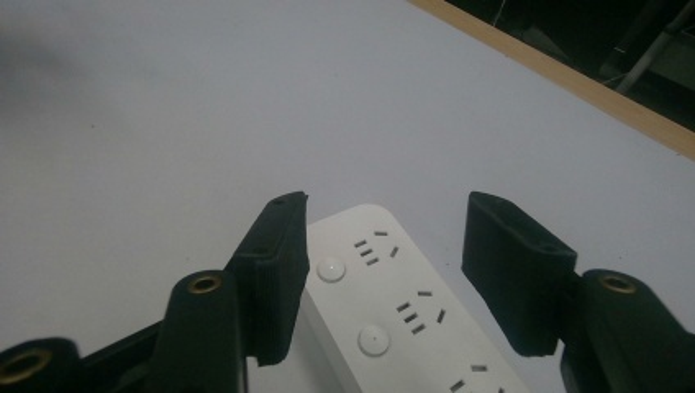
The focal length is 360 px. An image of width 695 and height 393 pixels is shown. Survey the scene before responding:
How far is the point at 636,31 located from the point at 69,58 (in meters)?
1.697

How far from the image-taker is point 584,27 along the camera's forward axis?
144.8 cm

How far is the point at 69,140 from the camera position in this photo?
0.268 m

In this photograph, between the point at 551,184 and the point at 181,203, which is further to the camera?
the point at 551,184

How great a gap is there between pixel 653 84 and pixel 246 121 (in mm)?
1584

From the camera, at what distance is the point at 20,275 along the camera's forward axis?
0.199 meters

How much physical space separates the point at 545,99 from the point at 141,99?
0.397m

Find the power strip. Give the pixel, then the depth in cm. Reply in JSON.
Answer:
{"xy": [386, 311], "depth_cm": 17.8}

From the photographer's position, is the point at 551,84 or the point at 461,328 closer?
the point at 461,328

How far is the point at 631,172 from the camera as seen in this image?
31.8 centimetres

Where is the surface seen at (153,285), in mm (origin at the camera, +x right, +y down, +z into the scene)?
(-112, 52, 205)

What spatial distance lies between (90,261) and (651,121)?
21.01 inches

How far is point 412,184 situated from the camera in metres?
0.280

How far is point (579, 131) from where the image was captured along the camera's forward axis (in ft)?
1.145

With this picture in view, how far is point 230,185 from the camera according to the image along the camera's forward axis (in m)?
0.258

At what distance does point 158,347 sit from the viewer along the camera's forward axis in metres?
0.052

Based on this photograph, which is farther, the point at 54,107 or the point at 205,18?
the point at 205,18

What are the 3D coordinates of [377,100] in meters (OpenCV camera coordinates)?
(0.030, -0.093, 0.345)
